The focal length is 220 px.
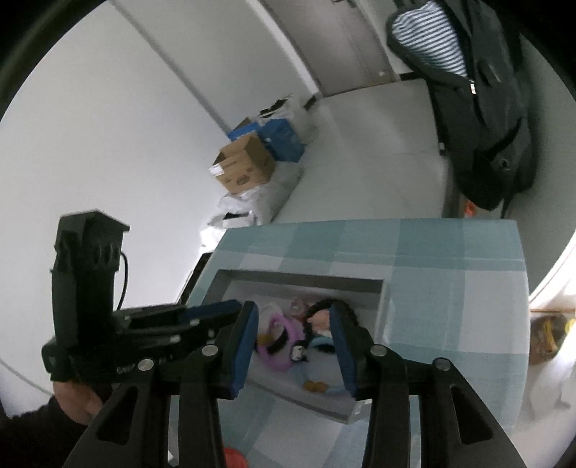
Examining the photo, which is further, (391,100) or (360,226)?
(391,100)

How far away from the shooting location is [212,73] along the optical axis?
1025 millimetres

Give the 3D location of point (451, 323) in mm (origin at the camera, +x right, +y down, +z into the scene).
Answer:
(129, 61, 142)

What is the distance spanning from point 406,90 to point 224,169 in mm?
1605

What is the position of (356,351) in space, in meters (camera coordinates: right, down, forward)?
(0.024, 0.039, 0.076)

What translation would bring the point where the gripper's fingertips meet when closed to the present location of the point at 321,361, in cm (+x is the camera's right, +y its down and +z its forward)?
(2.3, 6.4, 5.1)

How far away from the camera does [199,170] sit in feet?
3.505

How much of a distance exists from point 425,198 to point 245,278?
76.4 cm

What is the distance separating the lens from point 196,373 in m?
0.060

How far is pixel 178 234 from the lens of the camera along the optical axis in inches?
39.77

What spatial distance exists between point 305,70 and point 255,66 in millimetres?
744

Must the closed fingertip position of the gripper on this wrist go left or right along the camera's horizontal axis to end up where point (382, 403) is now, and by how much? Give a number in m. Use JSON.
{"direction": "right", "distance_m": 0.024}

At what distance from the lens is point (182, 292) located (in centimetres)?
103.3

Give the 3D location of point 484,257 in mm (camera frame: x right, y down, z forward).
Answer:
(178, 7, 151)

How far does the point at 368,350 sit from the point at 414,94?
1923mm

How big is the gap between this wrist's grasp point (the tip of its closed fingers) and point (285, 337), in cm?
9.5

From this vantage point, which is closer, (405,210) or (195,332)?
(195,332)

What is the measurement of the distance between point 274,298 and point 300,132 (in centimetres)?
136.3

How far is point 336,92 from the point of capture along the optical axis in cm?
191.2

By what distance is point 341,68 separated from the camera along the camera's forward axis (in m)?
1.650

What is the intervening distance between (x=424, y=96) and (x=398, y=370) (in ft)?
6.113

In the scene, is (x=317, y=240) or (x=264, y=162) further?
(x=264, y=162)

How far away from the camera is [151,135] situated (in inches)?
32.03

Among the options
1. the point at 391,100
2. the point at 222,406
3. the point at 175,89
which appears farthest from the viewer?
the point at 391,100

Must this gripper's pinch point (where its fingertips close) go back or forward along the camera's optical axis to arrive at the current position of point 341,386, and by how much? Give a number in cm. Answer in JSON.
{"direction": "forward", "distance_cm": 2.6}

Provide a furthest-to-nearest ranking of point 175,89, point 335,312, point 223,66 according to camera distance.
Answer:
point 223,66 > point 175,89 > point 335,312

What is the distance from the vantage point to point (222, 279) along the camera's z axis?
0.242 m
